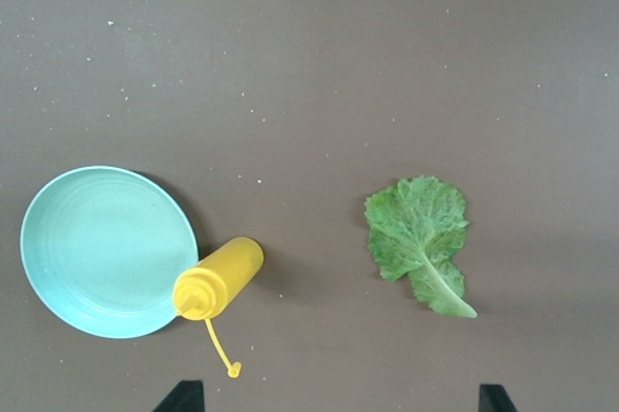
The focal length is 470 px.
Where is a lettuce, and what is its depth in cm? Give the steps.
Location: (415, 216)
Edge pixels: (412, 179), (425, 302)
Size in pixels = sqrt((425 - 412)^2 + (302 - 179)^2) = 124 px
Real size: about 13.9 cm
Distance = focal length * real size / size in pixels = 470 * 13.9 / 124 = 52.7 cm
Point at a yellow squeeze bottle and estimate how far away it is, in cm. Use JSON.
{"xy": [206, 288], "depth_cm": 39.2}
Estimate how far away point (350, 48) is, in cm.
49.6
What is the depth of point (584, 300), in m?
0.546
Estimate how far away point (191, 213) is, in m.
0.531
